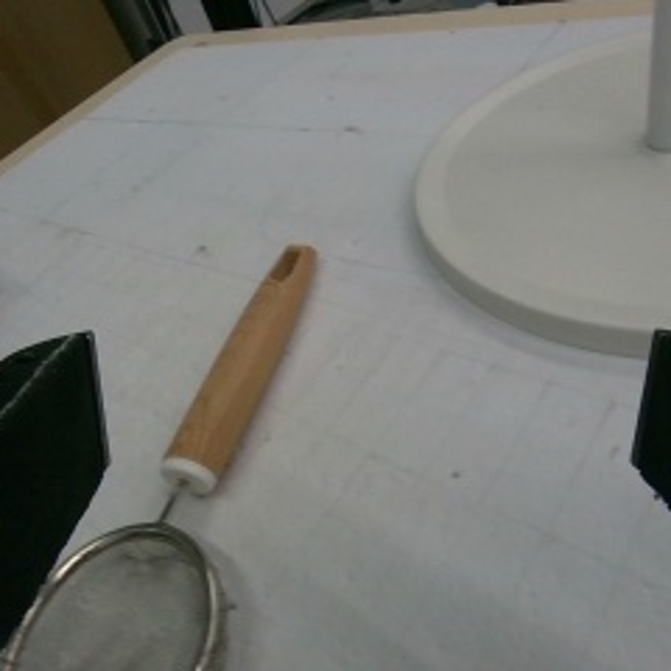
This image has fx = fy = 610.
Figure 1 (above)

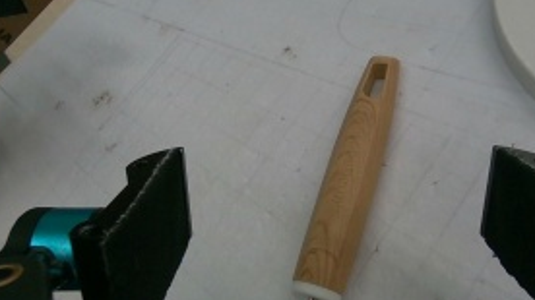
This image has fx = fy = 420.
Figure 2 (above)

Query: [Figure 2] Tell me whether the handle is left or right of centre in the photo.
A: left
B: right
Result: B
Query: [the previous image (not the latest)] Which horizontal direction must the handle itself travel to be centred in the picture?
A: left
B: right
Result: B
